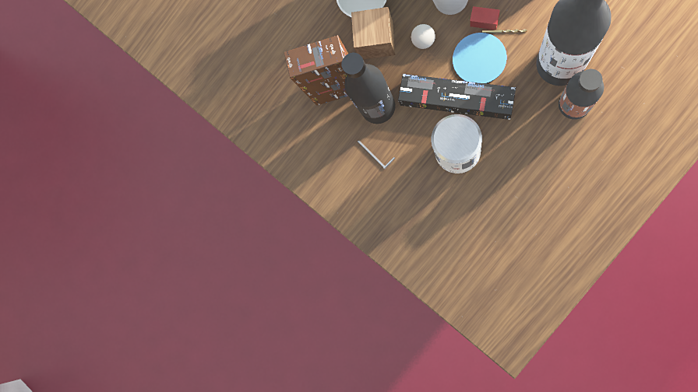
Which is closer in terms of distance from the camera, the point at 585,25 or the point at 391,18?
the point at 585,25

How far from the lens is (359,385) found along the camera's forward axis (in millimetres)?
1621

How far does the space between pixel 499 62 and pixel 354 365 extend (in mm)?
940

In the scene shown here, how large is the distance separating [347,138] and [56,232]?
3.925 ft

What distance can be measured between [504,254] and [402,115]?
0.933ft

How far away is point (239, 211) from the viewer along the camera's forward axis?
1738 millimetres

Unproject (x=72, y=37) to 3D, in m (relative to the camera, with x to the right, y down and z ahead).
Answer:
(-0.855, -0.491, 1.905)

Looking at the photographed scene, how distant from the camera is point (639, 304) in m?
1.512

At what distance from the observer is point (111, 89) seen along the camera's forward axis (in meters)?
1.859

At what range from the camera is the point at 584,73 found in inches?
33.69

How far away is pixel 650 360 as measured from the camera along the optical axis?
1.493 m

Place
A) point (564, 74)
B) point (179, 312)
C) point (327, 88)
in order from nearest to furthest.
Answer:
point (564, 74) < point (327, 88) < point (179, 312)

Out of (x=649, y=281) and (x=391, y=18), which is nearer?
(x=391, y=18)

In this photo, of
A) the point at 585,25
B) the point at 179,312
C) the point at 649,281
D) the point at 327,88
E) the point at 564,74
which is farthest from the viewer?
the point at 179,312

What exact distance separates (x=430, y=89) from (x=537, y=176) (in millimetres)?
222

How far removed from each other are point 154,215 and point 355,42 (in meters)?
1.020

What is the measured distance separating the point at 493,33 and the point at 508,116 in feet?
0.490

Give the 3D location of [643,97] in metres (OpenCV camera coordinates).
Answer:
(0.463, -0.155, 0.966)

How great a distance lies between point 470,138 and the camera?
901 mm

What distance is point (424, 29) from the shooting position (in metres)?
1.005

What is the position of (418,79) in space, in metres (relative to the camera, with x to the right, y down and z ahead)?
(0.113, -0.189, 1.000)

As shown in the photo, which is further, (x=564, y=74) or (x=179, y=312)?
(x=179, y=312)

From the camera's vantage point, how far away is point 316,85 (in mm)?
970
